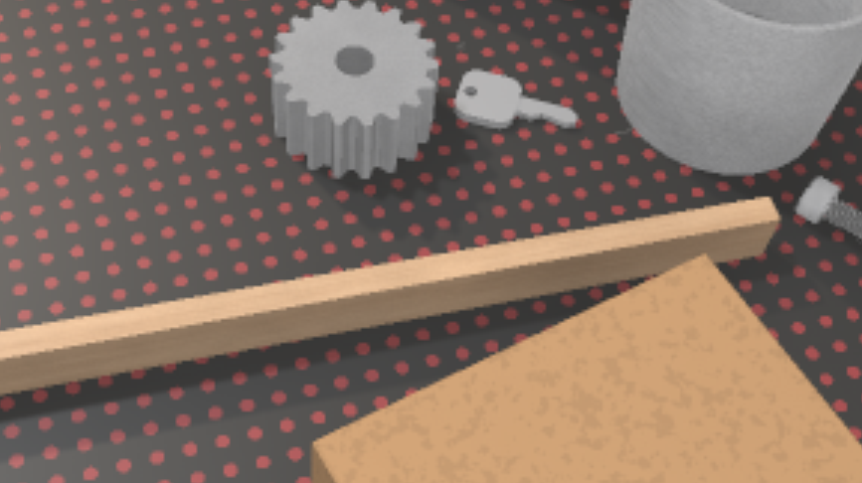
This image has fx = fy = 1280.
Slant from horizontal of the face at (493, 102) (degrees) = 1°
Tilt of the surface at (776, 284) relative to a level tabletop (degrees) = 0°
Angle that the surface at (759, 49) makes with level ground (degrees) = 89°
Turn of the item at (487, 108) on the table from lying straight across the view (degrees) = 15°
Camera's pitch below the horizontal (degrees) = 55°
